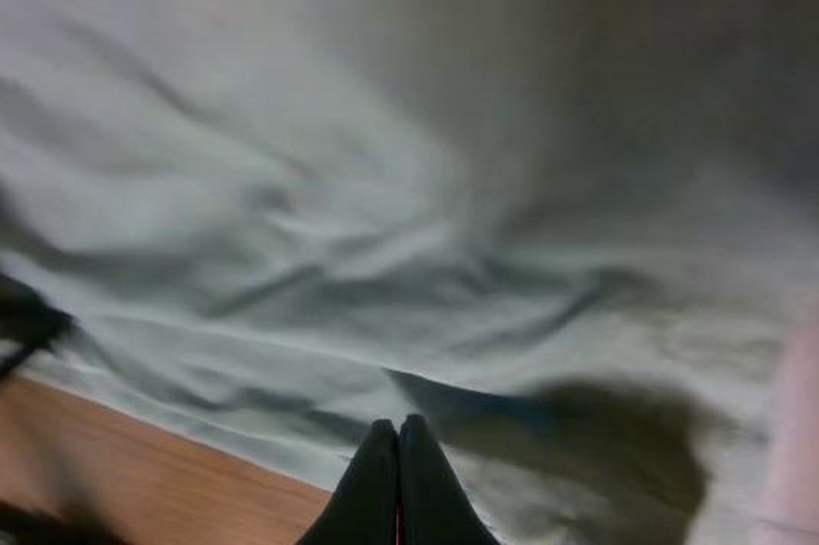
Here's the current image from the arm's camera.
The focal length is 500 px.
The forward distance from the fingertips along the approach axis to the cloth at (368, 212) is 60 mm.
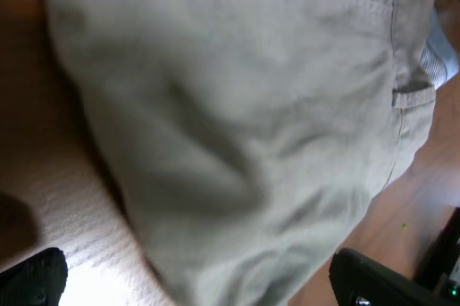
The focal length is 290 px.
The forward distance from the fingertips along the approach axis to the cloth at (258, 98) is 50 mm.
